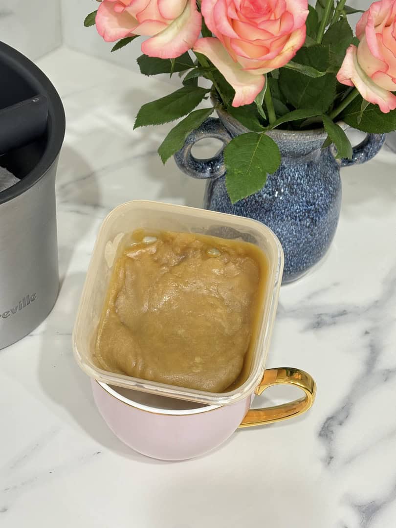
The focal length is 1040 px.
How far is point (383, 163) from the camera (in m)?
0.833
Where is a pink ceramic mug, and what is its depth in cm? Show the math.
Location: (191, 418)
Endpoints: (109, 425), (313, 401)
Apparent size = sqrt((313 - 109)^2 + (425 - 401)^2) = 205 px
Actual size: about 11.8 cm
Distance from the camera = focal length * actual size / apparent size = 1040 * 11.8 / 205 = 59.9 cm
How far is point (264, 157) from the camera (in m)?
0.609
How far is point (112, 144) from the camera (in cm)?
83.1
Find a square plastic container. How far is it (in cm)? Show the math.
Location: (180, 224)
Endpoints: (81, 294), (279, 284)
Apparent size = sqrt((279 - 81)^2 + (294 - 284)^2) = 198 px
Actual size: about 11.7 cm
Distance from the camera = focal length * actual size / apparent size = 1040 * 11.7 / 198 = 61.5 cm
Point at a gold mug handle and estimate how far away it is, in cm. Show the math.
Location: (283, 407)
Endpoints: (239, 427), (309, 375)
Apparent size = sqrt((309 - 239)^2 + (427 - 375)^2) = 87 px
Actual size: about 5.2 cm
Distance from the camera = focal length * actual size / apparent size = 1040 * 5.2 / 87 = 62.2 cm
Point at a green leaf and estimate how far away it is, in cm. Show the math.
Location: (170, 106)
Endpoints: (134, 122), (209, 89)
Apparent size = sqrt((209 - 134)^2 + (122 - 89)^2) = 82 px
Actual size: about 5.1 cm
Distance from the camera = focal length * actual size / apparent size = 1040 * 5.1 / 82 = 64.7 cm
